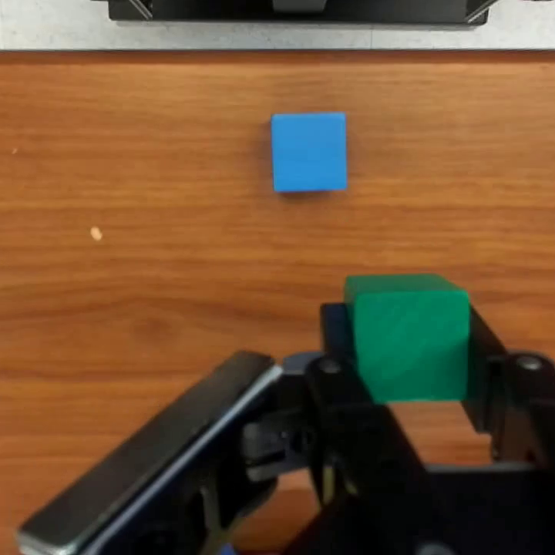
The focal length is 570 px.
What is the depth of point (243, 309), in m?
0.264
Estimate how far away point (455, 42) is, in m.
0.967
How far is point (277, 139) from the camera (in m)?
0.218
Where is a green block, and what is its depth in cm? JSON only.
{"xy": [408, 307], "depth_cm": 14.8}
